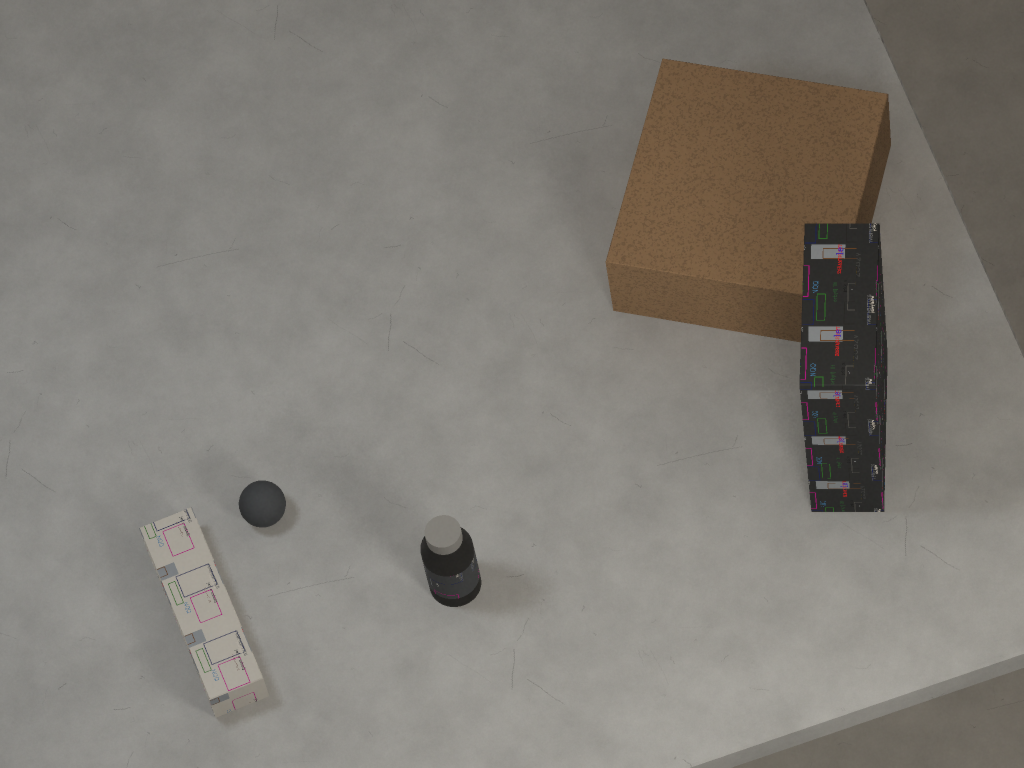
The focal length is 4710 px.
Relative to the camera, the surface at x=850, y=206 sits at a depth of 3.98 m.
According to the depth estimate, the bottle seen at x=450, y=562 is 3.86 m from the camera.
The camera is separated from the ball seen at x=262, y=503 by 3.95 m.
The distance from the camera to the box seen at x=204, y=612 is 3.90 m.
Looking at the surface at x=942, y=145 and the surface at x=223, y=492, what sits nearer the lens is the surface at x=223, y=492.
